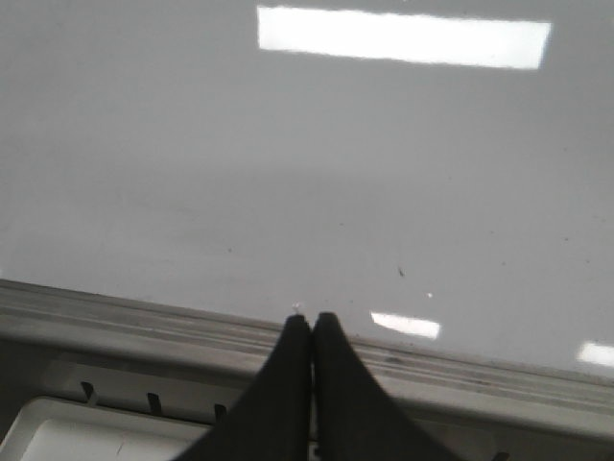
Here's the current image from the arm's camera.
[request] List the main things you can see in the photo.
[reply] Pale flat surface, grey rail-like edge, white tray-like object, dark gripper, bright reflections
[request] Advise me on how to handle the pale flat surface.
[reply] Touch it gently to avoid scratching it.
[request] From the camera, how far is the spot at pixel (333,130)?
[reply] Roughly 17.4 centimeters from the viewpoint.
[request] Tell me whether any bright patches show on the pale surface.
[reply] Yes, there are.
[request] Estimate the camera's range to the rail at (115,312).
[reply] Looks like 17.1 centimeters.
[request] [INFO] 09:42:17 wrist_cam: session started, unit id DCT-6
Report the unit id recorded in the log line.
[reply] The unit id is DCT-6.
[request] Depth of the point at (307,173) from the viewer?
[reply] It's 17.3 centimeters away.
[request] I want to know how far the rail at (115,312) is from the spot at pixel (524,108).
[reply] Looks like 16.5 centimeters.
